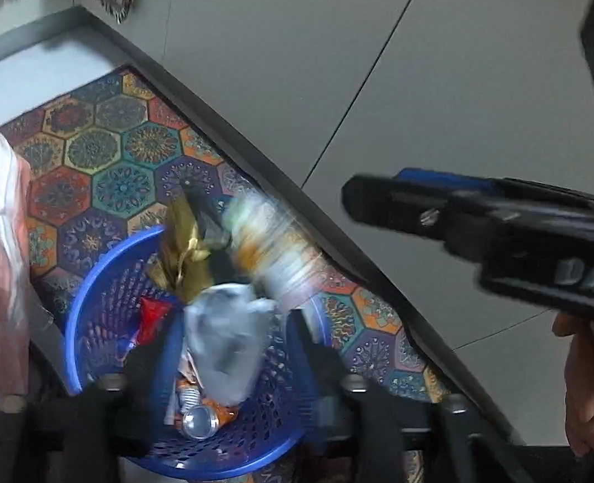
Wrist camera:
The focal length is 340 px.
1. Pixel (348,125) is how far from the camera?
0.447 m.
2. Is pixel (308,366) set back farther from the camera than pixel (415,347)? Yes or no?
No.
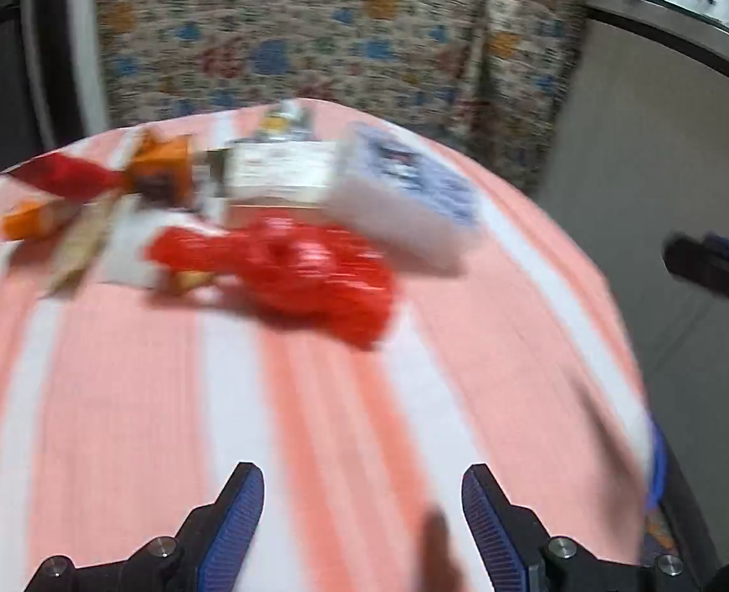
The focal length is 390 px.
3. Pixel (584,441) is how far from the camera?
0.149 m.
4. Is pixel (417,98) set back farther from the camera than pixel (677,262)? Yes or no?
Yes.
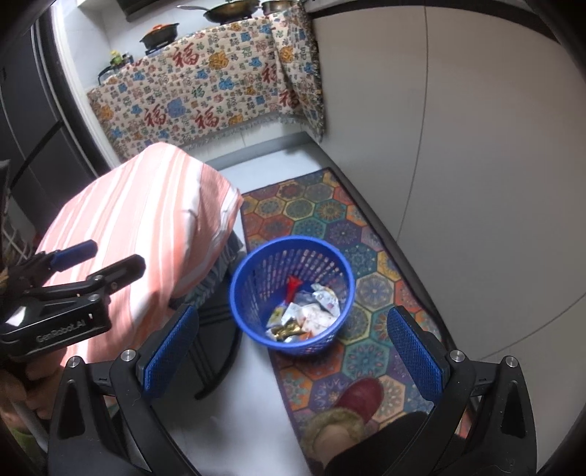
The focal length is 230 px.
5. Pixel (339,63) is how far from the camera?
0.496 m.
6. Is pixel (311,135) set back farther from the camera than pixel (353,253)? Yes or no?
Yes.
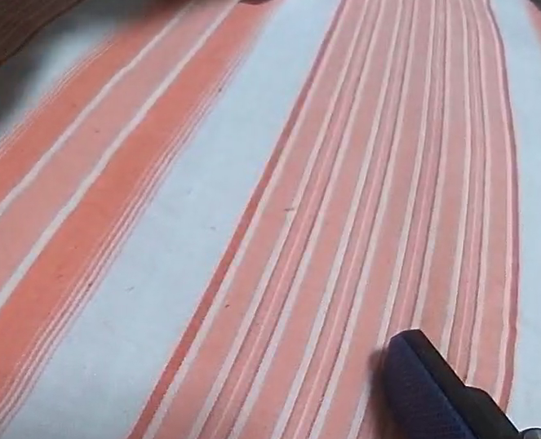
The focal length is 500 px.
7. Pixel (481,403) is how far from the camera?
0.084 m.
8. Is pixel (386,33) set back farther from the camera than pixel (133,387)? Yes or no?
Yes.
